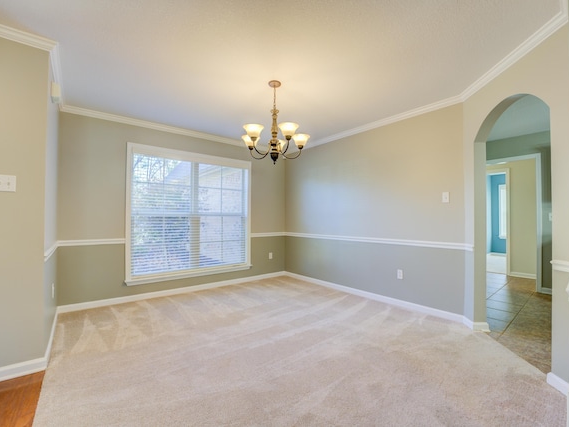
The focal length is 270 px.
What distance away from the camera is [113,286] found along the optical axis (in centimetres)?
364

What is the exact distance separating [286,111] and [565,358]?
132 inches

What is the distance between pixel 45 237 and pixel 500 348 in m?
3.96

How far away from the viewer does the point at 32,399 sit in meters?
1.77

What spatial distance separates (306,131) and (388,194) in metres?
1.58

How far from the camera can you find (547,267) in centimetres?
407

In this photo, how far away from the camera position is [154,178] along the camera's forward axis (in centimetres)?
393

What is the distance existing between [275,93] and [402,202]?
6.80ft

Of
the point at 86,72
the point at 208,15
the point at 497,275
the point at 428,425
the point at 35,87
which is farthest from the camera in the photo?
the point at 497,275

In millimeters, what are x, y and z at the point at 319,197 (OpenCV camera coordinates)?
(619, -279, 4619)

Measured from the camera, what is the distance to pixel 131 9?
1.73m

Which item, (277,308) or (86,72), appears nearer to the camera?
(86,72)

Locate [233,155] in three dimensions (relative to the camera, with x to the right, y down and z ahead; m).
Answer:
(-0.88, -1.02, 4.71)

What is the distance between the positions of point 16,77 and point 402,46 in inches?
113

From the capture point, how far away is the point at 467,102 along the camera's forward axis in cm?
277

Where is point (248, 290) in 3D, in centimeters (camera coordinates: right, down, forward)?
(-56, 122, 426)

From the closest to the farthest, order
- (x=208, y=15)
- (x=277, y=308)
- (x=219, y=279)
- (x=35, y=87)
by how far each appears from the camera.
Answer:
1. (x=208, y=15)
2. (x=35, y=87)
3. (x=277, y=308)
4. (x=219, y=279)

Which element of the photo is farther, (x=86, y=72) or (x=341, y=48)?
(x=86, y=72)

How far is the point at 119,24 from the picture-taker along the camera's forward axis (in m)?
1.87

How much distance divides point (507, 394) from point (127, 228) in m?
4.25

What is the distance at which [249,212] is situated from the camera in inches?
192

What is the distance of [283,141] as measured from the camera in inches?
186

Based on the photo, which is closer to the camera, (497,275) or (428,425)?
(428,425)
